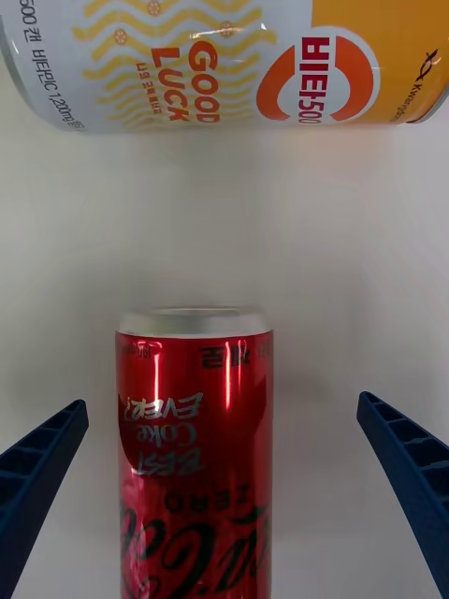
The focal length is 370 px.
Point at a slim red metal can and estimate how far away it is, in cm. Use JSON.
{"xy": [195, 449], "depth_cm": 10.1}
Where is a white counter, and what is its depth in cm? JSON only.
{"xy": [308, 243], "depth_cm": 15.0}
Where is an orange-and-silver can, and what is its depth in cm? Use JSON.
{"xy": [224, 60], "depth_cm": 10.2}
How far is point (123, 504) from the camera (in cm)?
11.4
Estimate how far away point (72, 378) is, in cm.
15.5
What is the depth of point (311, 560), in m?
0.156
